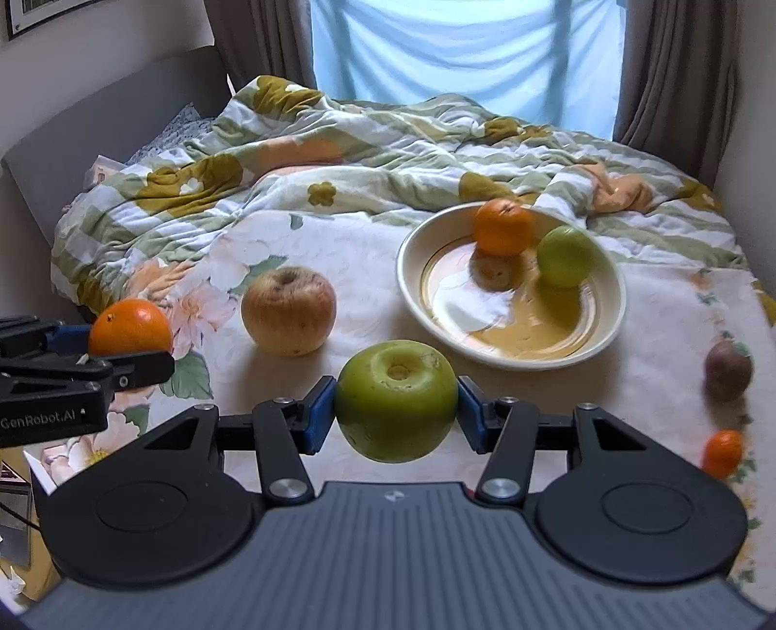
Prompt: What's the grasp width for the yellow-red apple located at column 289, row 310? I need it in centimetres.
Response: 7 centimetres.

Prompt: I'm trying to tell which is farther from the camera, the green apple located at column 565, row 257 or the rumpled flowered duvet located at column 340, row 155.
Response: The rumpled flowered duvet.

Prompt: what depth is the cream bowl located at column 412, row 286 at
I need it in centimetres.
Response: 29 centimetres.

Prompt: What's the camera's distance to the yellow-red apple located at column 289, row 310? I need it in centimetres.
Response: 24 centimetres.

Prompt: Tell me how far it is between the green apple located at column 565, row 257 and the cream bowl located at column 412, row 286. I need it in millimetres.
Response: 131 millimetres.

